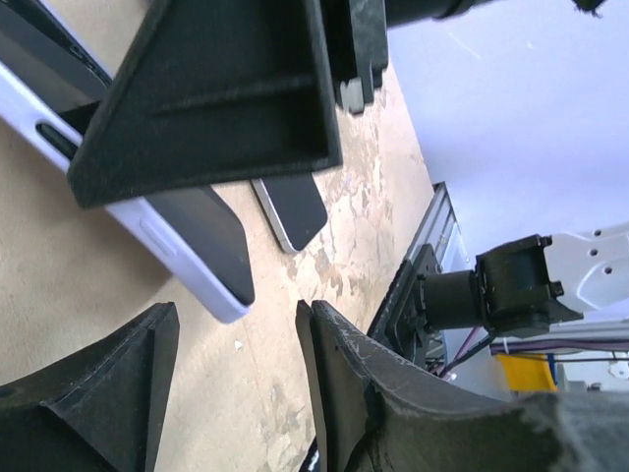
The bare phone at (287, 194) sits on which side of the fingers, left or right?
right

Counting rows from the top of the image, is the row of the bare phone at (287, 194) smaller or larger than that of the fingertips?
smaller

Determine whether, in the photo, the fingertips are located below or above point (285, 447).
above

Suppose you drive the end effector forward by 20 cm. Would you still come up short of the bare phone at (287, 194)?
no

